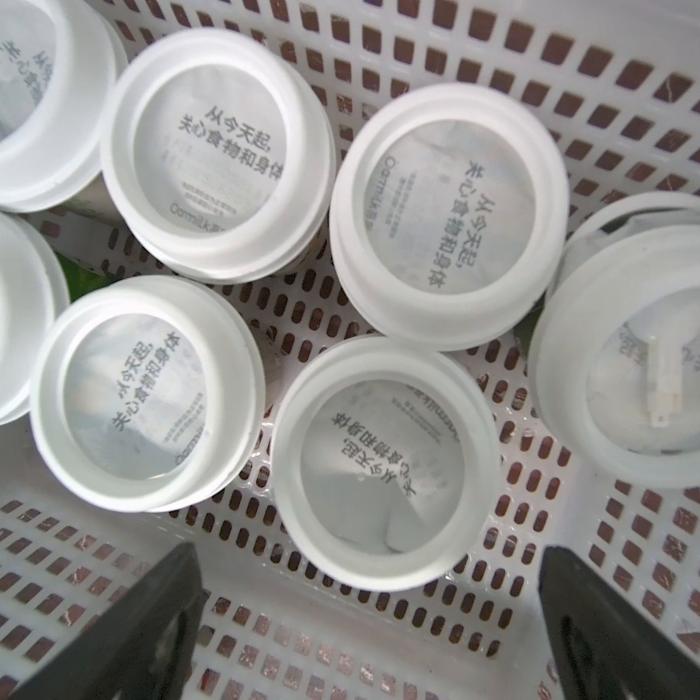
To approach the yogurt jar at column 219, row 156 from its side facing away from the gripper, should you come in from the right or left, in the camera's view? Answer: Left.
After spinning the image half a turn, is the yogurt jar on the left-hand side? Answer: No.
